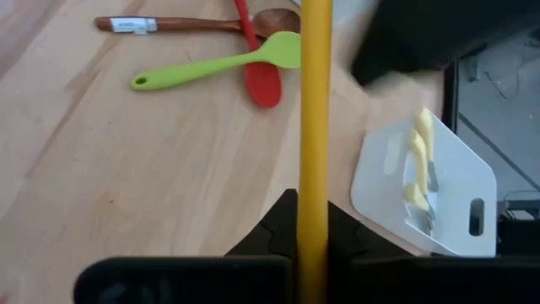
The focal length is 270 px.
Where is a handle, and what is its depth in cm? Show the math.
Pixel: (162, 78)
Opposite edges: (130, 85), (258, 57)
Size in the image = √((258 - 130)² + (85 - 57)²) = 131 px
True size ≈ 13.2 cm
Distance from the camera = focal length · true size / size in the image = 270 · 13.2 / 131 = 27.2 cm
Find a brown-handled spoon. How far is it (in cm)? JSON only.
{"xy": [274, 20], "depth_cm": 33.3}
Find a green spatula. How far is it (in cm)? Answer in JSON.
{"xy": [278, 53], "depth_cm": 31.0}
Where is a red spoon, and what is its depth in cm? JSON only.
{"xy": [263, 79], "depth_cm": 30.6}
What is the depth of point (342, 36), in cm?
41.1
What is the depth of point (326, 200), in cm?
6.9
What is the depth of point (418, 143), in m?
0.293
